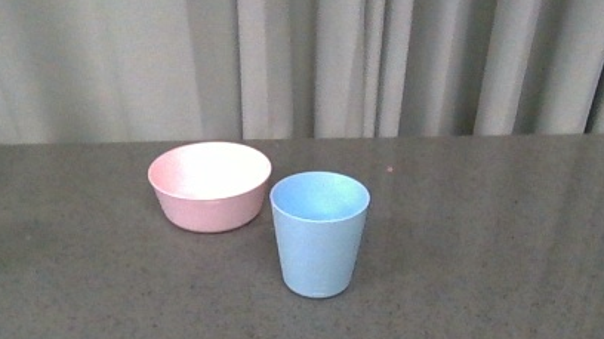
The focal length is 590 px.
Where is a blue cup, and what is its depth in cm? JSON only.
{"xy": [320, 234], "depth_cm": 43.2}
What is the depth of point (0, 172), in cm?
66.7
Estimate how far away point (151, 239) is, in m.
0.55
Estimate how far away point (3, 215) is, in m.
0.59
